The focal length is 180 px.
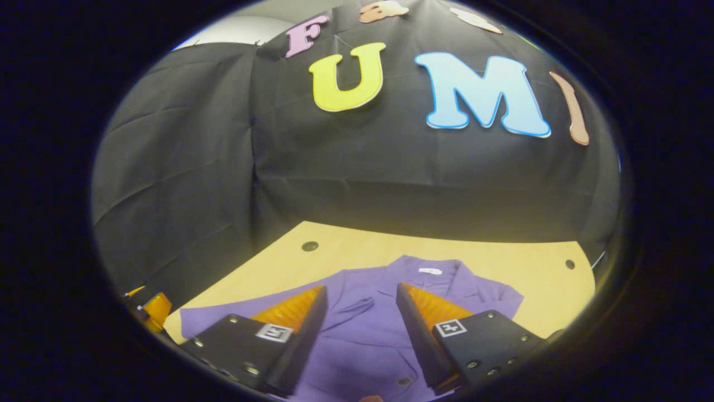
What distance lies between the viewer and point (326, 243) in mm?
518

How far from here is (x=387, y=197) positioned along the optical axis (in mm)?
520

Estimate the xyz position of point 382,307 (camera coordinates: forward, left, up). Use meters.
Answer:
(0.288, -0.046, -0.219)

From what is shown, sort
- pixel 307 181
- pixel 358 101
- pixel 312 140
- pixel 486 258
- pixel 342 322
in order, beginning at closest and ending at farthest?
pixel 342 322, pixel 486 258, pixel 358 101, pixel 312 140, pixel 307 181

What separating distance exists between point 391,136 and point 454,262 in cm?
40.6

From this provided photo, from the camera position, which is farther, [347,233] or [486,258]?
[347,233]

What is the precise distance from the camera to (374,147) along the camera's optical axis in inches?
19.06

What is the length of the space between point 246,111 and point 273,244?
0.74 meters

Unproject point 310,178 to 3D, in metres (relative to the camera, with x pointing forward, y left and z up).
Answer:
(0.621, 0.171, 0.114)

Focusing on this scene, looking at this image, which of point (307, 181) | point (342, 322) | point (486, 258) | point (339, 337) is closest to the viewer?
point (339, 337)

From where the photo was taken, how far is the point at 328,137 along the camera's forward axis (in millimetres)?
535

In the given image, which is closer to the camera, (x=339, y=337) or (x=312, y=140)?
(x=339, y=337)

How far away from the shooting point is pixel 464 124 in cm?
34.4

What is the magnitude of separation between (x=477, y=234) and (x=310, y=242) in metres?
0.51

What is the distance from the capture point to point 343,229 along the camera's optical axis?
59.1 cm

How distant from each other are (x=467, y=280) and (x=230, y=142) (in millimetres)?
1044

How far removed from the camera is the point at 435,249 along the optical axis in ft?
1.44

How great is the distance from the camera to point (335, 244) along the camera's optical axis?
0.51 meters

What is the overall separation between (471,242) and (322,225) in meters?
0.50

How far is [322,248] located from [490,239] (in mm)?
503

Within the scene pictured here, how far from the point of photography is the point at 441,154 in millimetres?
405

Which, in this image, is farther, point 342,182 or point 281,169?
point 281,169

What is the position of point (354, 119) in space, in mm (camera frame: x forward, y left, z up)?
(477, 11, 294)
